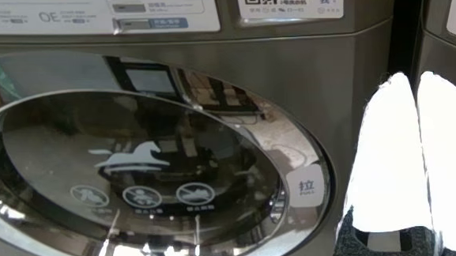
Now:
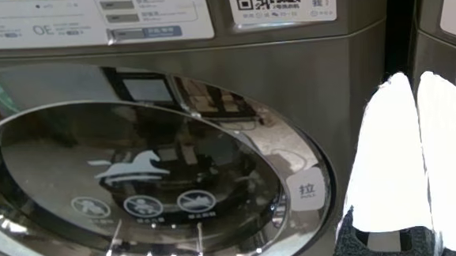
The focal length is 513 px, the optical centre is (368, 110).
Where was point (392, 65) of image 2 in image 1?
[395, 65]
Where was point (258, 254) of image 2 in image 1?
[254, 249]
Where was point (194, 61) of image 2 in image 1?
[198, 53]
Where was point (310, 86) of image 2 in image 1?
[313, 83]
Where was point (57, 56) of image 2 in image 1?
[62, 44]
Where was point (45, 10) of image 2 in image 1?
out of view
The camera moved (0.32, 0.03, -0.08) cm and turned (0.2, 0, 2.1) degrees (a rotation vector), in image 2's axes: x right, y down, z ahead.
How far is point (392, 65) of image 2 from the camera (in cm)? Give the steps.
In image 1: (395, 65)
Lens distortion: small
Corrected for the turn = (395, 65) rotated by (-0.2, 0, -2.1) degrees = (393, 66)
Parallax in x = 393 - 392 = 1 px, too small to triangulate
Depth by eye: about 62.4 cm
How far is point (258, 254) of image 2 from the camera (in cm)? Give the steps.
In image 1: (254, 249)
Lens distortion: small
Corrected for the turn = (254, 249) rotated by (-0.2, 0, -2.1) degrees = (259, 255)
Parallax in x = 259 - 258 = 1 px, too small to triangulate
Depth by eye: about 85.6 cm
